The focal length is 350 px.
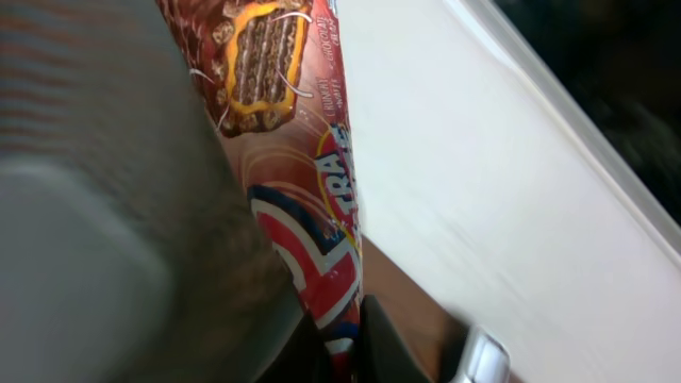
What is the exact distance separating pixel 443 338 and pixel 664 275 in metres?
0.34

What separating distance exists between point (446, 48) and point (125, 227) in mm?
417

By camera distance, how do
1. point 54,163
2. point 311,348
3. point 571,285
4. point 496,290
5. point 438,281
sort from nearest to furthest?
point 311,348 < point 54,163 < point 571,285 < point 496,290 < point 438,281

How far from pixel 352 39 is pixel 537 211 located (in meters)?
0.35

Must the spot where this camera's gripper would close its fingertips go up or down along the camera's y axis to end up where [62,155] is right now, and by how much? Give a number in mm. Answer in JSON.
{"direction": "up", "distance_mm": 71}

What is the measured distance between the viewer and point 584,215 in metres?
0.47

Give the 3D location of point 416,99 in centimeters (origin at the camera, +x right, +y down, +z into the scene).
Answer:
(9.7, -12.3, 46.0)

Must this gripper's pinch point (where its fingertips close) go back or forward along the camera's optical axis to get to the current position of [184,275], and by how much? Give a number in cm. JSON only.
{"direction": "forward", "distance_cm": 29.2}

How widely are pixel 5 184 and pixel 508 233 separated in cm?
61.0

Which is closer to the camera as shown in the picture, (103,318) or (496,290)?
(103,318)

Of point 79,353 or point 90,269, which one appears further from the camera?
point 90,269

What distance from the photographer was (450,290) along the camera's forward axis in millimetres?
643

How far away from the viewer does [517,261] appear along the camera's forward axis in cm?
54.7

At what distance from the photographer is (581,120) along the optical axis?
42.0cm

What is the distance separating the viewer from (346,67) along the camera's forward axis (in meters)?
0.47

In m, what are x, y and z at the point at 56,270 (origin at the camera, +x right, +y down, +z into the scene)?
(-0.268, 0.074, 0.320)

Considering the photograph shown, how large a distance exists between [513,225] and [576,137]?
0.15 m

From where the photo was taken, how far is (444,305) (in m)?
0.68

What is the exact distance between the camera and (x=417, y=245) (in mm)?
607

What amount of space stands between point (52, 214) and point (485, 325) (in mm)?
689

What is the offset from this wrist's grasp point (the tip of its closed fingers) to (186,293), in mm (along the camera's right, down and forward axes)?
(-172, 78, 285)

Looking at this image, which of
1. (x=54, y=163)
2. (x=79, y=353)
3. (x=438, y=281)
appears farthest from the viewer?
(x=438, y=281)

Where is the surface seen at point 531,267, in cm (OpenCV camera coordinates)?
(29.8, 12.0, 54.4)

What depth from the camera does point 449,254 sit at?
592 mm

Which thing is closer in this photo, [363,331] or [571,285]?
[363,331]

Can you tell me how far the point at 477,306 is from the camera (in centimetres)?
64.2

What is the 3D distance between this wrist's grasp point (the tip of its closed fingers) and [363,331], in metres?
0.02
